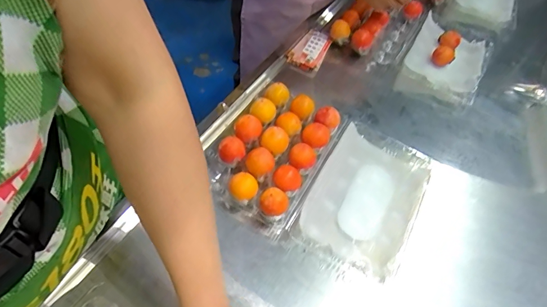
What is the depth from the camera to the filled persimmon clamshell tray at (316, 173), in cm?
57.8
